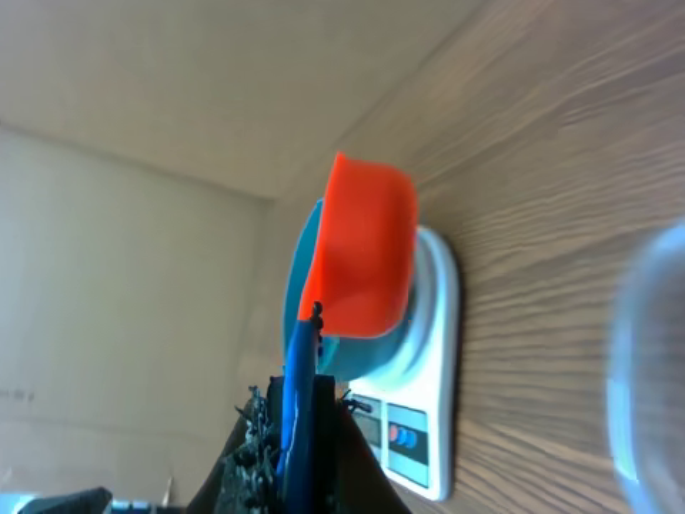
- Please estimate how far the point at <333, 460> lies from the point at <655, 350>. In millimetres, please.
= 147
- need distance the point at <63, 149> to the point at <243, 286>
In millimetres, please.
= 526
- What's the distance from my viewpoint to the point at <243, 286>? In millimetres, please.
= 1173
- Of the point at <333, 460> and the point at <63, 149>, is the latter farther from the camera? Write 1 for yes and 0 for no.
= 1
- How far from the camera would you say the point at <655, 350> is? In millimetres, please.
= 169
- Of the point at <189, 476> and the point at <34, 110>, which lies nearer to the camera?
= point at <34, 110>
